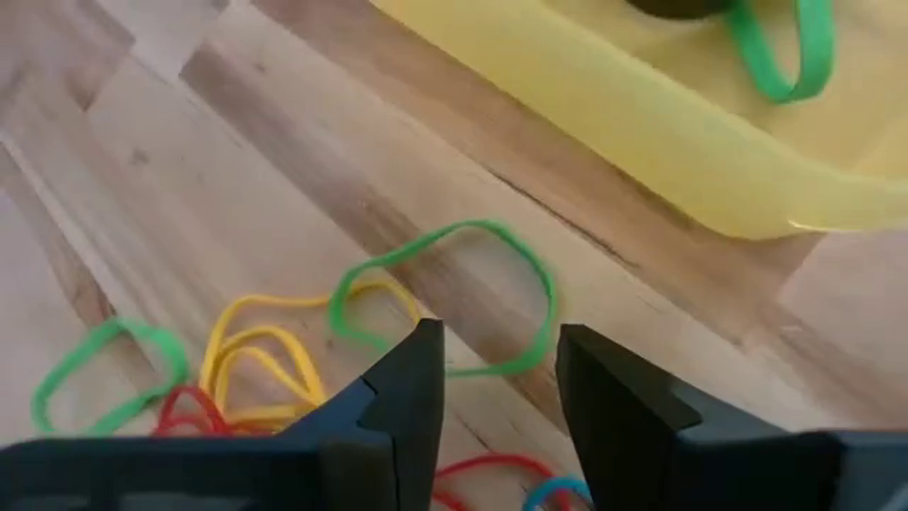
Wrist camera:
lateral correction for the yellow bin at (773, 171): right
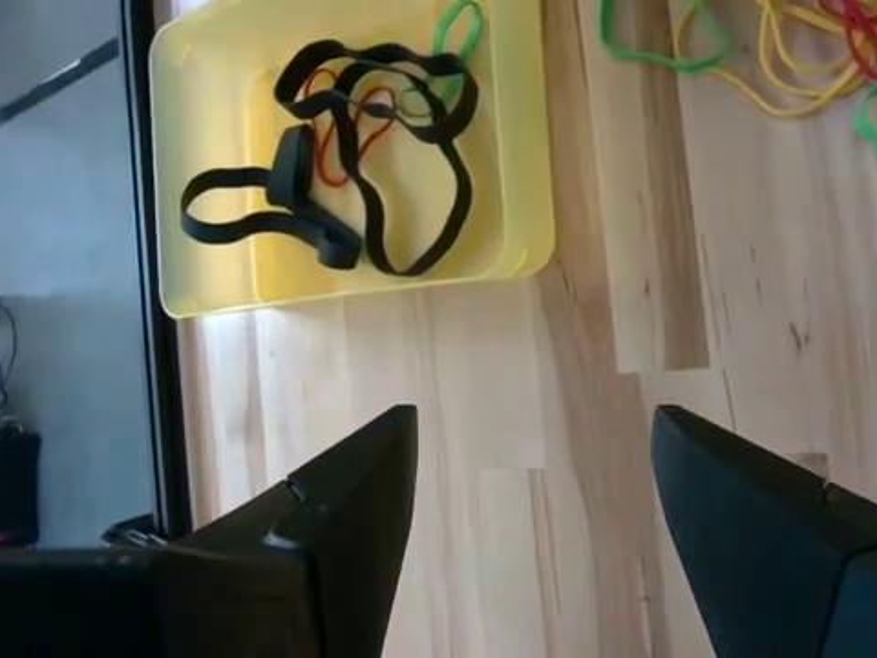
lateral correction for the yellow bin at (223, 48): left
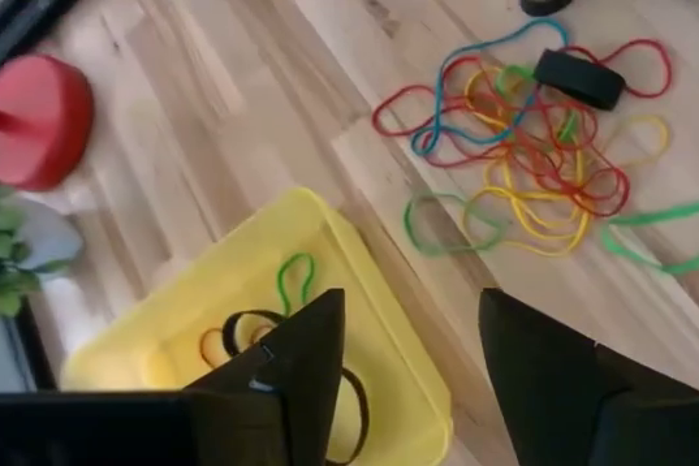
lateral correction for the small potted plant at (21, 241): left
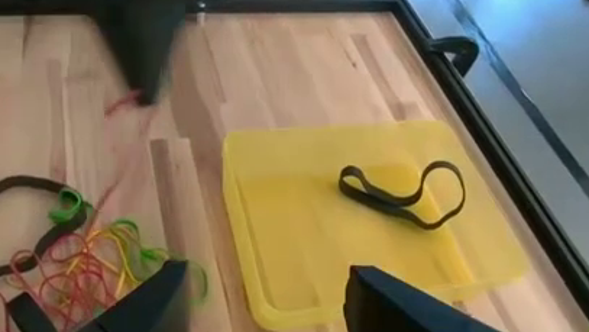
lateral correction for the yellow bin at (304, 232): right
